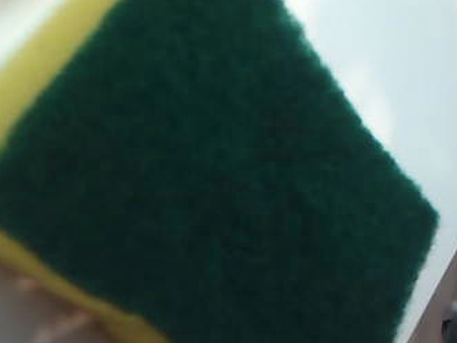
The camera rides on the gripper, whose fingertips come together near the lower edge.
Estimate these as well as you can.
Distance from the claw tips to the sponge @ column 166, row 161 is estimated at 1in.
